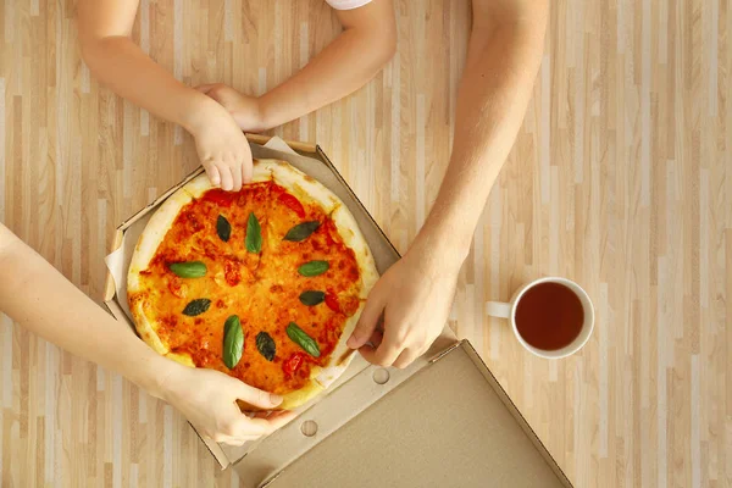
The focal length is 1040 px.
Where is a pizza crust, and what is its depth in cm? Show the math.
Pixel: (303, 194)
Edge pixels: (139, 238), (371, 287)
Size in the image = √((371 - 139)² + (287 - 238)²) = 237 px
True size ≈ 26.2 cm
Depth = focal length × true size / size in the image = 1040 × 26.2 / 237 = 115.0 cm
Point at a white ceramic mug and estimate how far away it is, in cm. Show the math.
Pixel: (511, 317)
Edge pixels: (486, 304), (593, 327)
Size in the image = √((593 - 486)² + (327 - 304)²) = 109 px
True size ≈ 12.1 cm
Depth = focal length × true size / size in the image = 1040 × 12.1 / 109 = 115.4 cm
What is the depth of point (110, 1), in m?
1.149
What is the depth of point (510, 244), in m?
1.213
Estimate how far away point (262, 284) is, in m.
1.159
